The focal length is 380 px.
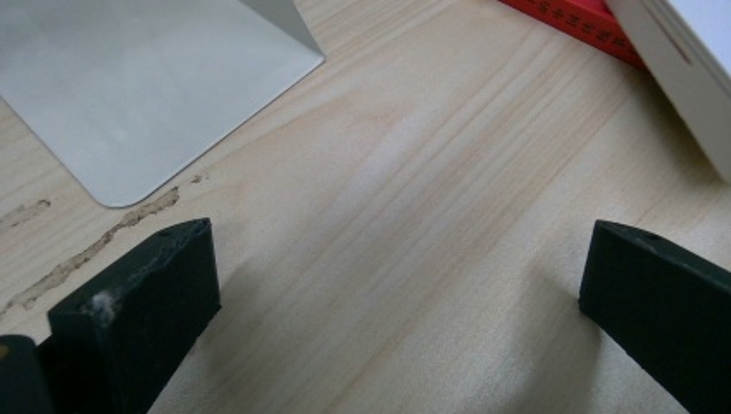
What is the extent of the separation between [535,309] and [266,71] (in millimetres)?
113

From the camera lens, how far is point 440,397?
86 millimetres

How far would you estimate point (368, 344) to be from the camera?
91 mm

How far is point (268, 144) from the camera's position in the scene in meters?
0.12

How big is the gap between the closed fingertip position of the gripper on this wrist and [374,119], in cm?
3.7

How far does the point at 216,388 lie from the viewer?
0.09 metres

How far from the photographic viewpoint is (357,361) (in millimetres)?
89

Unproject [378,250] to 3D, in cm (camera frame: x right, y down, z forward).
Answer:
(0.3, 1.2, 10.2)

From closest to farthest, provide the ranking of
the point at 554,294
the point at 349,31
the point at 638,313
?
the point at 638,313 < the point at 554,294 < the point at 349,31

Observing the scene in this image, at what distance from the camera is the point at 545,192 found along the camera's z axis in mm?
110

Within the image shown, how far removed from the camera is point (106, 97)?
125 mm

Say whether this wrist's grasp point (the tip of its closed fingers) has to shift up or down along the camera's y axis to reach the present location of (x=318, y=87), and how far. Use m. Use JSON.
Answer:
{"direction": "up", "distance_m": 0.049}

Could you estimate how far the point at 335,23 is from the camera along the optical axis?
0.14 meters

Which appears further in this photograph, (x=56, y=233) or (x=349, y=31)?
(x=349, y=31)

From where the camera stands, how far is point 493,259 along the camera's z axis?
0.10 m

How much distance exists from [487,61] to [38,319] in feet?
0.51

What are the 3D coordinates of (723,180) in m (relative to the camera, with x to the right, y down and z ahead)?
(0.108, -0.008, 0.112)

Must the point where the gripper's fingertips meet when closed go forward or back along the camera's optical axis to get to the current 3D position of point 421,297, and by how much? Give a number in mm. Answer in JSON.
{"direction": "back", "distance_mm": 18}

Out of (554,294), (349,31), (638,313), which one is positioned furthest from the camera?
(349,31)

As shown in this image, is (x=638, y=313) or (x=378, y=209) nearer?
(x=638, y=313)

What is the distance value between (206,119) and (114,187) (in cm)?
3.4

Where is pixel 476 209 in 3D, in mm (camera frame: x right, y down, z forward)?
(32, 1, 107)

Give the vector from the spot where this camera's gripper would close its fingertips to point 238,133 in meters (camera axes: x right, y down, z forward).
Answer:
(-0.050, -0.031, 0.006)

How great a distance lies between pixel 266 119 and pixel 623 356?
0.12 metres

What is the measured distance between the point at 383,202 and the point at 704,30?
96mm

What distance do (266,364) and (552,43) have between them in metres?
0.14
